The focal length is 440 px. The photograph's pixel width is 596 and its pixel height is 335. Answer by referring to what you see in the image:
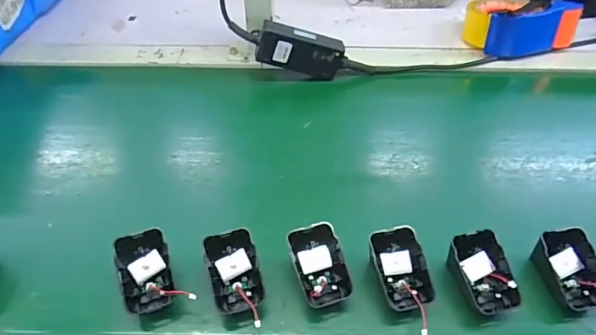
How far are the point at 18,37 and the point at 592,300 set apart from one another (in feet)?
2.758

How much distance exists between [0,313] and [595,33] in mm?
885

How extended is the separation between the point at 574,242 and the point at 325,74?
36.3cm

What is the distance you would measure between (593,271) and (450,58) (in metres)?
0.372

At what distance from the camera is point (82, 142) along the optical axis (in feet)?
1.782

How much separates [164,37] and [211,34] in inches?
2.96

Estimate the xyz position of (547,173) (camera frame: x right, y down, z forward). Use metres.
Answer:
(0.283, 0.007, 0.502)

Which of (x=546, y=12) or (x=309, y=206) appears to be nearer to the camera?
(x=546, y=12)

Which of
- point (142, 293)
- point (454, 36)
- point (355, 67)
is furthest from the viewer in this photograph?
point (454, 36)

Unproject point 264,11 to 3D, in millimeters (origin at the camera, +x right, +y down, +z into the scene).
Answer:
(-46, -212, 602)

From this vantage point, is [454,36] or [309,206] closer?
[454,36]

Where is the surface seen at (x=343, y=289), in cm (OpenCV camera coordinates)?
(3.9, 10.6, 38.7)

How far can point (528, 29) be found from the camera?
644mm

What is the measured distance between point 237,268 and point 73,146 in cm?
28.5

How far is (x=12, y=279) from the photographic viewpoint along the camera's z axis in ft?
1.353

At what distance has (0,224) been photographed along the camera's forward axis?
0.443 metres

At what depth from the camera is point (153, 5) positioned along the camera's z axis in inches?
31.43

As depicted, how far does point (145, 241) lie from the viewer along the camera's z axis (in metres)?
0.396

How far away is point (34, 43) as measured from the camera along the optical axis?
2.268ft

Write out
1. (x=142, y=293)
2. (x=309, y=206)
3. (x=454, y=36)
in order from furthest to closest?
(x=309, y=206), (x=454, y=36), (x=142, y=293)

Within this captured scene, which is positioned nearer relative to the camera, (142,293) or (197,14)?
(142,293)

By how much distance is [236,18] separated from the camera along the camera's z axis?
0.609 m

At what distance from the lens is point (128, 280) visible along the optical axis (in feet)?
1.252
